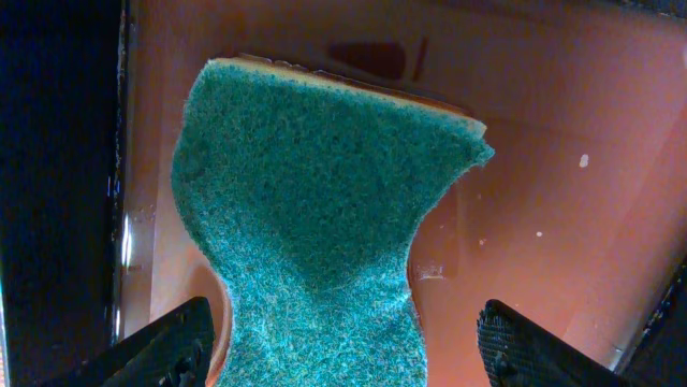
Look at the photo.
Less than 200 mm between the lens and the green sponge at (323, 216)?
Yep.
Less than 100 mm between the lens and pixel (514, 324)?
Yep.
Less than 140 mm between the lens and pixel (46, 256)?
Yep.
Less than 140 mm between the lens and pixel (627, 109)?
Yep.
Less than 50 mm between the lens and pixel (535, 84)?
Nope.
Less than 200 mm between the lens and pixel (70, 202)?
Yep.
